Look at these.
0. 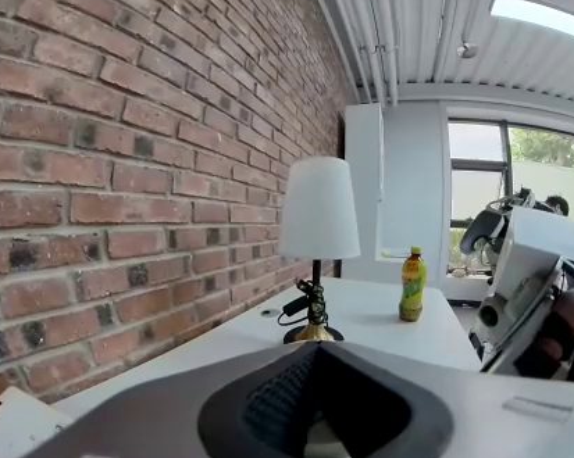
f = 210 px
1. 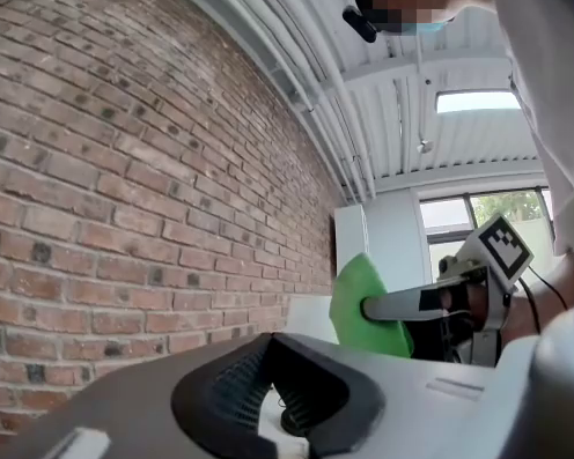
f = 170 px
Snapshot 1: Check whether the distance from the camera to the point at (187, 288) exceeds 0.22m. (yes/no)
Yes.
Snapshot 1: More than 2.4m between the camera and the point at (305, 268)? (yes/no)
No.
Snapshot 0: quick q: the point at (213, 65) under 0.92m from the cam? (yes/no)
Yes.
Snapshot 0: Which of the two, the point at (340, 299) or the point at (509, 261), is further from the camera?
The point at (340, 299).
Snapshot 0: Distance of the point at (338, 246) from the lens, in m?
Around 0.325m.
